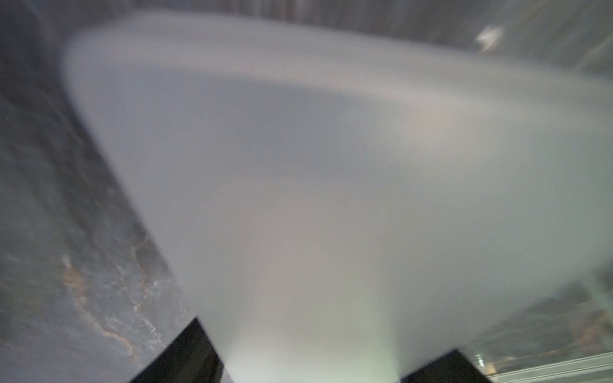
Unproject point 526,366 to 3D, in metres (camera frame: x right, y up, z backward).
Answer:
(0.170, -0.131, -0.167)

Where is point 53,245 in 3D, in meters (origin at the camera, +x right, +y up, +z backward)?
(-0.109, -0.024, -0.092)

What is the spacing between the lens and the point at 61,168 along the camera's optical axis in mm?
68

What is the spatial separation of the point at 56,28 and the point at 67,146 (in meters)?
0.032

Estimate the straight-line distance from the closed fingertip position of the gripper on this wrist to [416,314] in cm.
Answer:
5.3

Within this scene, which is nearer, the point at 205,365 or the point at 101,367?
the point at 205,365

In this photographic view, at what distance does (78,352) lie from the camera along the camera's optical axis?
178 mm

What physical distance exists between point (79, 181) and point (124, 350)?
0.178m

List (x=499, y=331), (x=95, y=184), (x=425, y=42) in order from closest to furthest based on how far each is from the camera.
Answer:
(x=425, y=42)
(x=95, y=184)
(x=499, y=331)

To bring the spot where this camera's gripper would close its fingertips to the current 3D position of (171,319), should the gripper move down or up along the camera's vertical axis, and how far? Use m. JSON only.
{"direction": "down", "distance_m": 0.027}

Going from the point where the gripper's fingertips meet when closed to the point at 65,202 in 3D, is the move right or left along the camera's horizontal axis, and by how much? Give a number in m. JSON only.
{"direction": "left", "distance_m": 0.087}

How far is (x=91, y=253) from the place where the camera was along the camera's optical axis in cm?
9.5

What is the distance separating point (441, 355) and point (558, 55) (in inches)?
2.97

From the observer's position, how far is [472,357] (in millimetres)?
155

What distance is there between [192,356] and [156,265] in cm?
4.8

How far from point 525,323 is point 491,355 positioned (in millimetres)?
53

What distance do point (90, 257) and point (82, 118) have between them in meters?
0.069

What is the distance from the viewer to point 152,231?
8.6cm

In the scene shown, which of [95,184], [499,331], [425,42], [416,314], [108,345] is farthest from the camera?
[108,345]

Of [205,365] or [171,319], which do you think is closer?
[205,365]

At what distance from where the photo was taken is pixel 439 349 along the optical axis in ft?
0.211

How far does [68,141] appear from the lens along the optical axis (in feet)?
0.205

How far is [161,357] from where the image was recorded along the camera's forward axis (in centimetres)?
6.2

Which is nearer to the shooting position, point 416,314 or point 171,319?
point 416,314

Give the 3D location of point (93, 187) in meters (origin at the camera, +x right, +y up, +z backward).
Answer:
(-0.072, 0.000, -0.072)

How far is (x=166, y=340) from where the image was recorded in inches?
6.13

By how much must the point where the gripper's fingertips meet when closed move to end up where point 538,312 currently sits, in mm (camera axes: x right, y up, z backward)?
(121, -11, -18)
